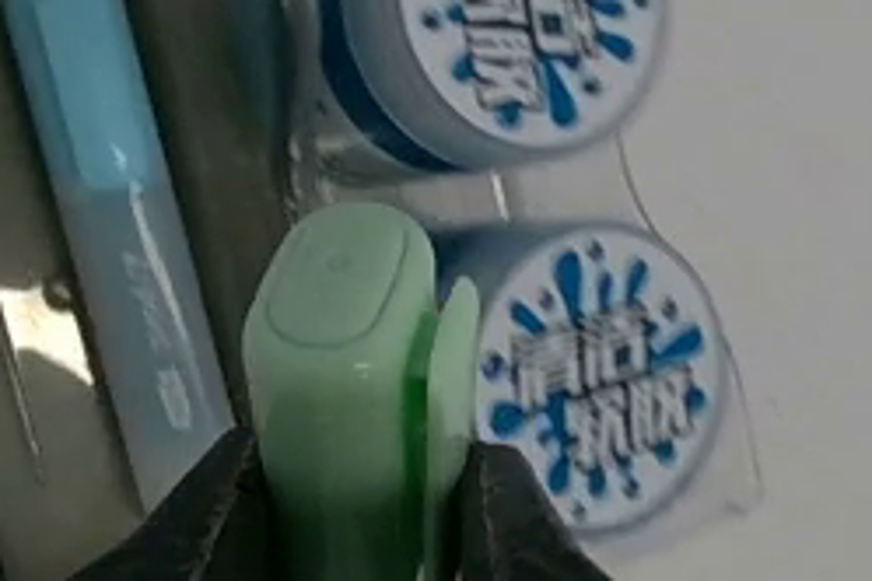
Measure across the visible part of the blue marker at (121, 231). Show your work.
Real size ≈ 2.3 cm
Edges: (69, 246), (180, 215)
Size in the image = √((180 − 69)² + (246 − 215)²) = 115 px
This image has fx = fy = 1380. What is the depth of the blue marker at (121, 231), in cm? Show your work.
Distance = focal length × real size / size in the image = 1380 × 2.3 / 115 = 27.6 cm
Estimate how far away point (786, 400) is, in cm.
38.6
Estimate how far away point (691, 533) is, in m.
0.373
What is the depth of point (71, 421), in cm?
28.4
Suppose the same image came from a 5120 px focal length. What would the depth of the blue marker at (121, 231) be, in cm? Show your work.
Distance = focal length × real size / size in the image = 5120 × 2.3 / 115 = 102.4 cm
